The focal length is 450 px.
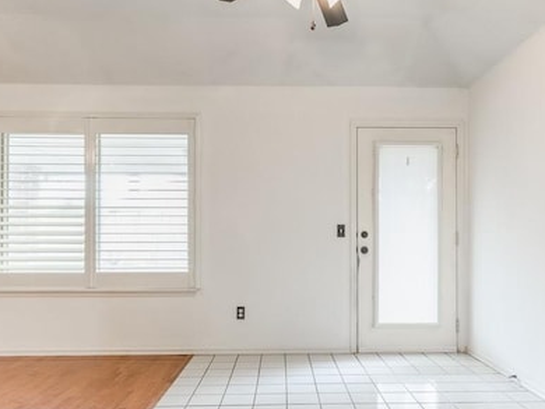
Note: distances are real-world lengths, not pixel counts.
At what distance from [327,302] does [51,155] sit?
2.77 meters

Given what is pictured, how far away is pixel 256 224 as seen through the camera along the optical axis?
3.97 m

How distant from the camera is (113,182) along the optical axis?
392 centimetres

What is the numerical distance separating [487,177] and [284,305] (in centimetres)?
199

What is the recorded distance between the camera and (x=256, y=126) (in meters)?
4.03

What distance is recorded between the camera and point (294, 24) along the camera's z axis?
3.32 metres

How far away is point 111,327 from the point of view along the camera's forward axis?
383 centimetres

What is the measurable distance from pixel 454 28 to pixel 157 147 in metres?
2.51

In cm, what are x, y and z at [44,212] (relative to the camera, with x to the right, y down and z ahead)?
(-202, 8, 385)

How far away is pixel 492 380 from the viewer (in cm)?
324

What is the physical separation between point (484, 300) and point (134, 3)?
138 inches

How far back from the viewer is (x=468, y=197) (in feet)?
13.4

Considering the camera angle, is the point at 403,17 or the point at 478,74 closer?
the point at 403,17

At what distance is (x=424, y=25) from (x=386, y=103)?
0.85 m

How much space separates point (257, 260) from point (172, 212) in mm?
865

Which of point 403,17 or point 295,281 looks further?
point 295,281

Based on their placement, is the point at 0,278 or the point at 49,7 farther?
the point at 0,278

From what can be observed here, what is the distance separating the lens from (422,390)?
9.86ft

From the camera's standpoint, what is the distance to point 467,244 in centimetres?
406

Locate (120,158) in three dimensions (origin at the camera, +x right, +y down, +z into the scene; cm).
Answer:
(-135, -40, 394)

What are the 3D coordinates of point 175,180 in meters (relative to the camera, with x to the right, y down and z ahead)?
(-0.87, -0.20, 3.95)
